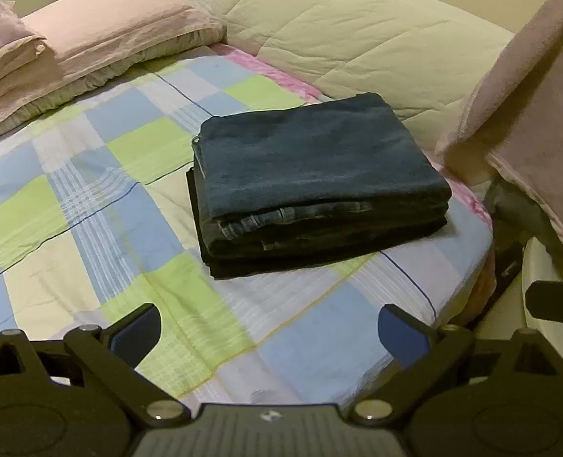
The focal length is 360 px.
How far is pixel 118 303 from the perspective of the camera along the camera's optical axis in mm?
402

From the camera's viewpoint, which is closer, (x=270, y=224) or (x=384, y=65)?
(x=270, y=224)

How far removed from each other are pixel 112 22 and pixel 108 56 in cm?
8.7

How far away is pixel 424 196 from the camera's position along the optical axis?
44.8 centimetres

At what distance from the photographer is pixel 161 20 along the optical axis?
0.69 m

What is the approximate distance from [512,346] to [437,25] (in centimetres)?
64.4

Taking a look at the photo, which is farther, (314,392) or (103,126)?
(103,126)

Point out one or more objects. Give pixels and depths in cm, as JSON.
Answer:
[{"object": "cream padded headboard", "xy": [349, 27], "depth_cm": 62.2}, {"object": "checked bed sheet", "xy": [53, 213], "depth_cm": 48.9}]

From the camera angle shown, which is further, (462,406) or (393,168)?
(393,168)

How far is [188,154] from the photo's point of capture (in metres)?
0.59

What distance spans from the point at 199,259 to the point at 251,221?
0.10m

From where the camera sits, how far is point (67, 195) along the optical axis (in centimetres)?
51.5

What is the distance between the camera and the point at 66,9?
642mm

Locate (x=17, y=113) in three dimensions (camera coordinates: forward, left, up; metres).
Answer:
(0.598, 0.577, 0.257)

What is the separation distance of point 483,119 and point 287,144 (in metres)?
0.31

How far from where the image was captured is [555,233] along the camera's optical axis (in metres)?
0.46

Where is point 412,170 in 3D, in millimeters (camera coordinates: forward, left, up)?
(467, -181, 81)

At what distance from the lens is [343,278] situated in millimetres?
453
